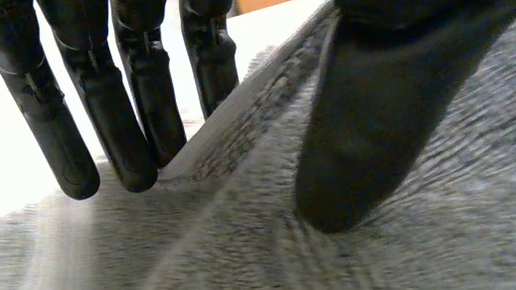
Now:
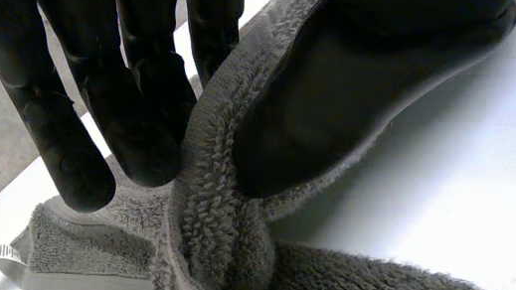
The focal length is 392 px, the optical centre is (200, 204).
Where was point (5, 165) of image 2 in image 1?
out of view
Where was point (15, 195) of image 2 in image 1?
out of view
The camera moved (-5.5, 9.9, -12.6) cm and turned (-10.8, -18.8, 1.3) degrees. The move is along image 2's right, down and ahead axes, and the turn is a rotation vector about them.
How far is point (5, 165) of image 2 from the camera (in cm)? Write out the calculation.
In image 1: out of view, so can't triangulate
Depth ~ 64.3 cm
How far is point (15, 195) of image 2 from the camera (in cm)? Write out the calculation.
In image 1: out of view, so can't triangulate
Depth ~ 59.5 cm
